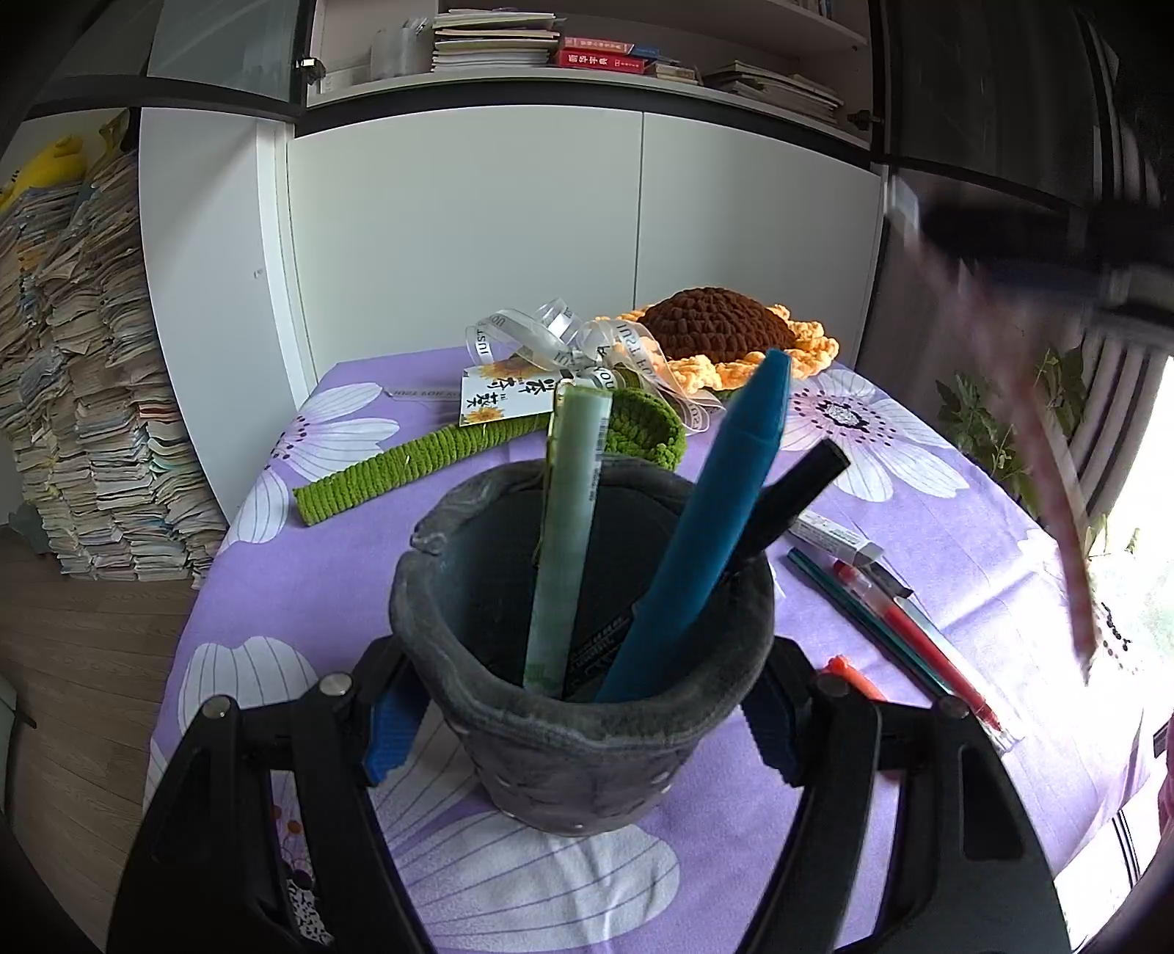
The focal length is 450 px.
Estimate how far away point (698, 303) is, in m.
0.325
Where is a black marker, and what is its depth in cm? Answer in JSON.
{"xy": [797, 492], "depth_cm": 7.0}
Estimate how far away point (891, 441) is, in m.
0.330
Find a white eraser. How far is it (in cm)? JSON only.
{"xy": [837, 536], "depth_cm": 20.5}
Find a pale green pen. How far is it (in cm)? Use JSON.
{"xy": [569, 536], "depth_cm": 9.2}
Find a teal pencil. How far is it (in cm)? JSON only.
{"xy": [866, 624], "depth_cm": 17.7}
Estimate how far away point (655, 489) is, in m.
0.098
